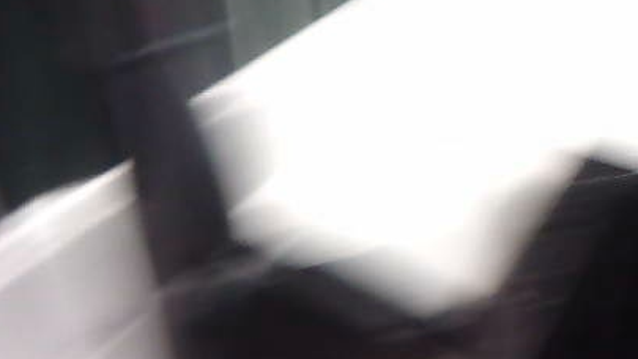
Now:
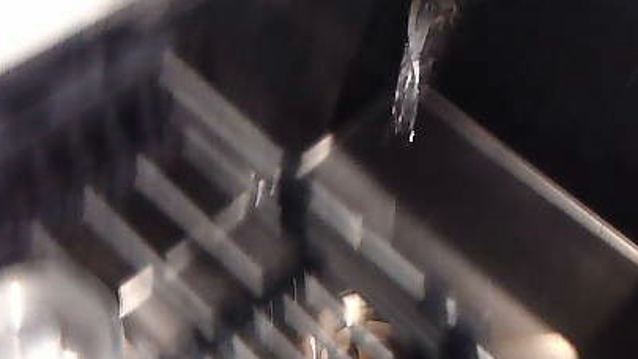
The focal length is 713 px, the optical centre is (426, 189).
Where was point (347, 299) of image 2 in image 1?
out of view
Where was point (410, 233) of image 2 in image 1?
out of view
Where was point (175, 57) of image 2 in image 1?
out of view
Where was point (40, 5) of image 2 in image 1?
out of view
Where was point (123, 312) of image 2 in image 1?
out of view
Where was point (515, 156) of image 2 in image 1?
out of view
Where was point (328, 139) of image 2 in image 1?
out of view
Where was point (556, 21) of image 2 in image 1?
out of view
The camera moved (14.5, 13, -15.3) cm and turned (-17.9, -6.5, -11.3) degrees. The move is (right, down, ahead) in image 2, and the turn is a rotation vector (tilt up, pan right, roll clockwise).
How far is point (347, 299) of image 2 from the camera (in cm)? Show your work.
Same point in image 1: out of view, so can't triangulate
Depth by eye ≈ 37.8 cm
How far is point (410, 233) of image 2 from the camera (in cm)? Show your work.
Same point in image 1: out of view, so can't triangulate
Depth by eye ≈ 55.7 cm
